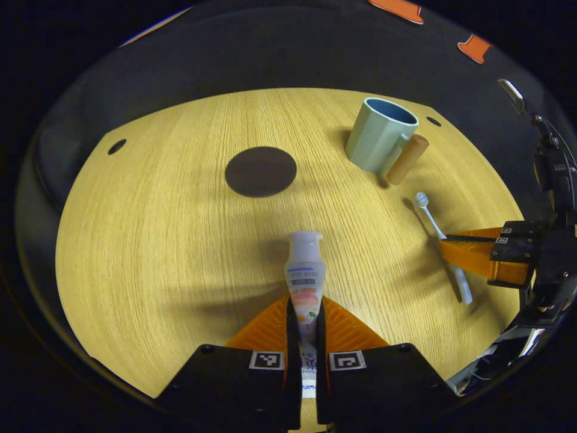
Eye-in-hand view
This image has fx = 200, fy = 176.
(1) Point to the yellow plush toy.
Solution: This image doesn't seem to have a yellow plush toy in it.
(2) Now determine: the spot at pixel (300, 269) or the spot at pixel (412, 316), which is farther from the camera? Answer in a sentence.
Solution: Of the two, the spot at pixel (300, 269) and the spot at pixel (412, 316), the farther is the spot at pixel (412, 316).
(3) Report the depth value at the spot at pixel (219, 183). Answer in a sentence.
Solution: The distance from the camera to the spot at pixel (219, 183) comes out to 243 millimetres.
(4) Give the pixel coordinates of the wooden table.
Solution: (161, 240)
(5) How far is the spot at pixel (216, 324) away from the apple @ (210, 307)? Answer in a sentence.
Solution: I can't answer that: there isn't an apple in the photo.
